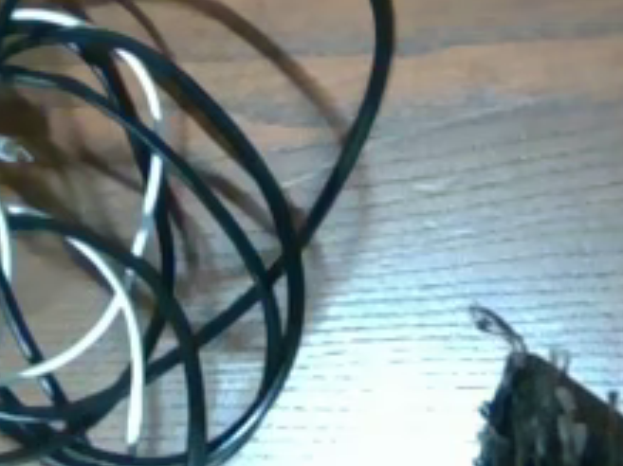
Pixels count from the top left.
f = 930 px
**Question:** Need depth of the point at column 587, row 208 from the camera. In m, please. Format: JSON
**Answer:** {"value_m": 0.258}

**Question:** Need depth of the point at column 348, row 262 from the camera. In m, please. Format: JSON
**Answer:** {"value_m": 0.279}

**Question:** Need depth of the point at column 197, row 69 from the camera. In m, please. Format: JSON
**Answer:** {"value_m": 0.276}

**Question:** Need depth of the point at column 300, row 356 from the camera. In m, please. Format: JSON
**Answer:** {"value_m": 0.290}

**Question:** Need depth of the point at column 422, row 26 from the camera. In m, please. Format: JSON
**Answer:** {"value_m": 0.257}

**Question:** Need depth of the point at column 422, row 80 from the camera. In m, please. Format: JSON
**Answer:** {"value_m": 0.260}

**Question:** Tell me the distance from the camera to the point at column 433, row 254. In m, please. Format: JSON
**Answer:** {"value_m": 0.272}

**Question:** How far is the point at column 348, row 262 to the point at column 300, row 356 in m? Format: JSON
**Answer:** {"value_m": 0.034}

